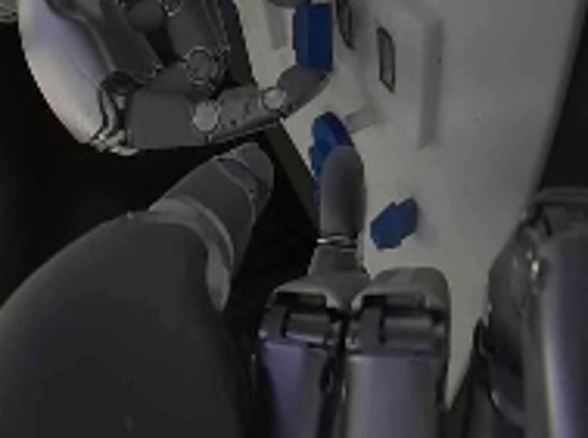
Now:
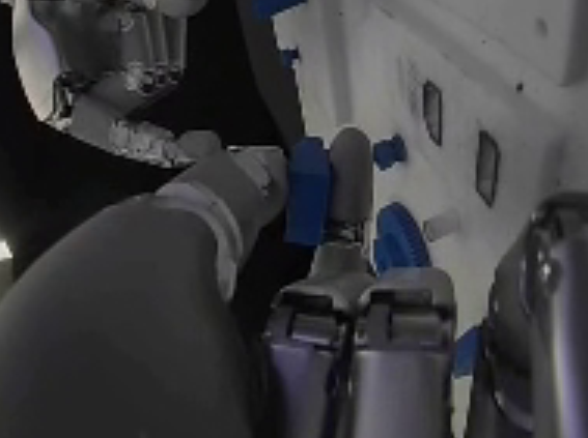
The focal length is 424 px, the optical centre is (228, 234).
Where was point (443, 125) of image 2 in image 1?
[352, 30]
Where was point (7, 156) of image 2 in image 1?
out of view
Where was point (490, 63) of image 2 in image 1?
out of view
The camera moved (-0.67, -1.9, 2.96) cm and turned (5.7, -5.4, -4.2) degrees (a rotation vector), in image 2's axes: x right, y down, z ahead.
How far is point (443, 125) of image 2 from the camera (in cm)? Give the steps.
Same point in image 1: (352, 30)
Lens distortion: too large to triangulate
Estimated depth ≈ 16.0 cm
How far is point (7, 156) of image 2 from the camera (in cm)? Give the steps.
Same point in image 1: out of view, so can't triangulate
Estimated depth ≈ 136.2 cm
